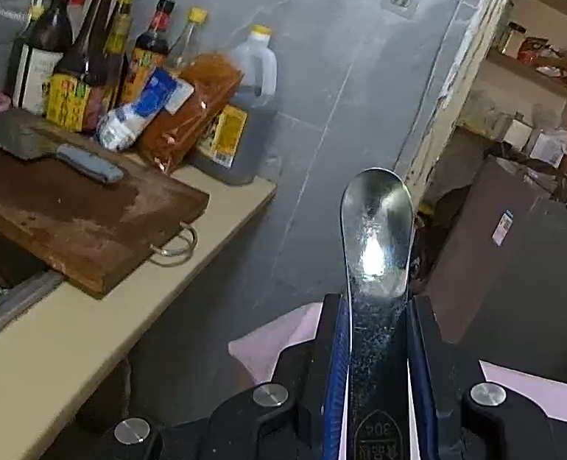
Which of point x=529, y=34 and point x=230, y=429 is at the front, depth-wise?
=> point x=230, y=429
Does point x=198, y=344 fall at a range of less than 40 cm from the camera?
=> no
Please report the distance between the lens and point x=539, y=441.
=> 6.0 cm
Give the 3D distance separating point x=26, y=433 and point x=539, y=441.
=> 29.4 cm
What distance separates point x=198, y=344 from point x=283, y=51?
=> 62.3 cm
Looking at this photo, what's the depth of point x=213, y=269?
=> 88.9 cm
Estimate the distance between the camera and point x=283, y=51.
=> 72.3 cm
Camera-to-point x=26, y=433 range?
=> 23.9 cm
